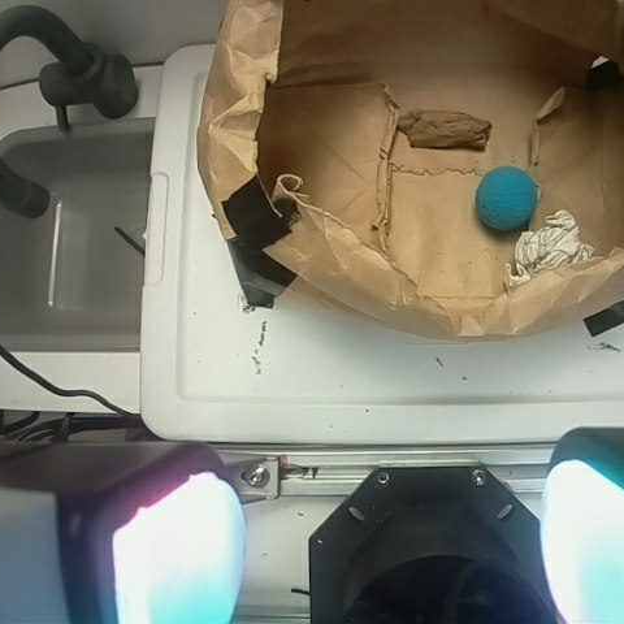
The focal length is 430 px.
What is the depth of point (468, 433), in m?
0.275
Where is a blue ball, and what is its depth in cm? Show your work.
Pixel: (508, 198)
Edge pixels: (507, 167), (507, 230)
Apparent size = 230 - 167 = 63 px
Actual size ≈ 4.0 cm
Distance from the camera = focal length × actual size / apparent size = 430 × 4.0 / 63 = 27.3 cm
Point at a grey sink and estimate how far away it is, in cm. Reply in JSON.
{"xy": [57, 248], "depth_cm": 37.2}
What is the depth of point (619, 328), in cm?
28.1
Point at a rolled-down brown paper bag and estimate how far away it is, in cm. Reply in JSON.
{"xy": [241, 117], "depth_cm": 18.8}
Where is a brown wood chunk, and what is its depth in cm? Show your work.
Pixel: (446, 128)
Edge pixels: (398, 128), (490, 131)
Apparent size = √((490 - 398)² + (131 - 128)²) = 92 px
Actual size ≈ 6.3 cm
Distance from the camera = focal length × actual size / apparent size = 430 × 6.3 / 92 = 29.4 cm
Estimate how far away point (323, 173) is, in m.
0.294
